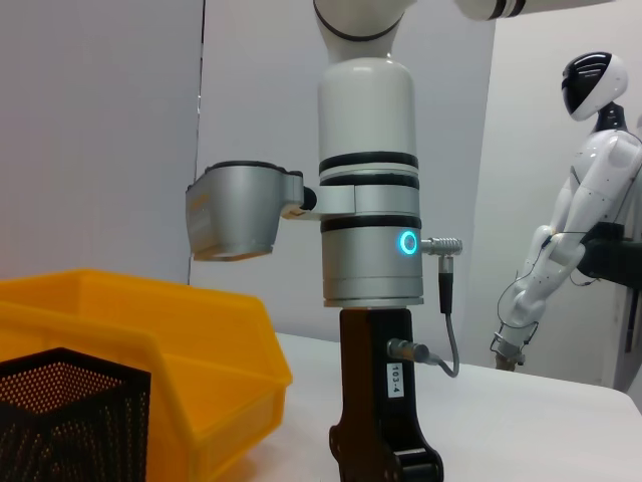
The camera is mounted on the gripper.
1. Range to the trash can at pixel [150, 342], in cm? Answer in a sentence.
Its depth is about 37.0 cm.
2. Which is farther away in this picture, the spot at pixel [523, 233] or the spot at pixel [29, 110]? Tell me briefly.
Looks like the spot at pixel [523, 233].
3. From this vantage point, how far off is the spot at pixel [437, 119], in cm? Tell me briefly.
Depth: 82.2 cm.
